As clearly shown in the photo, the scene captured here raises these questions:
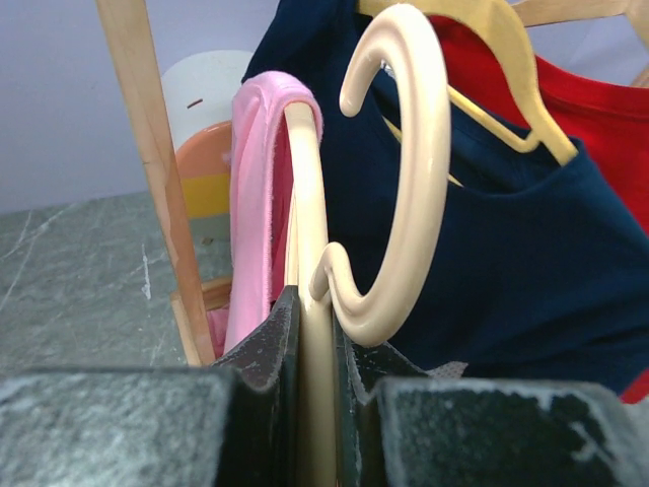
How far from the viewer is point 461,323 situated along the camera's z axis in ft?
1.148

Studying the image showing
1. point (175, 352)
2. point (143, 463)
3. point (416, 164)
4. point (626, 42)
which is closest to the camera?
point (143, 463)

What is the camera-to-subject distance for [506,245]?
0.273 metres

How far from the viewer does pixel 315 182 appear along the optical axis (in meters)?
0.157

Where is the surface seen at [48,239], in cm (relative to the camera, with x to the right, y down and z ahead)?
(-44.7, -1.0, 63.7)

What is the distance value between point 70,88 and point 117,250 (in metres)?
0.246

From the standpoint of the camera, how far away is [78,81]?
0.539 m

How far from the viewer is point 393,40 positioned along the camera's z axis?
0.072m

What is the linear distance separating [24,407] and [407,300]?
0.053 m

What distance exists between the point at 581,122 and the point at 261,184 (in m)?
0.288

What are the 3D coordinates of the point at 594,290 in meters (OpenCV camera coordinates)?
(0.170, 0.028, 0.246)

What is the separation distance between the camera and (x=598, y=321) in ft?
0.835

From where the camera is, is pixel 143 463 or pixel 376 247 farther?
pixel 376 247

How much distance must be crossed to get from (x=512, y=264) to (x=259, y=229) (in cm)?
18.3

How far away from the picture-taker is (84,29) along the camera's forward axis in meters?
0.492

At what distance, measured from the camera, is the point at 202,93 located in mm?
519

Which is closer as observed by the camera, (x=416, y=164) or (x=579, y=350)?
(x=416, y=164)
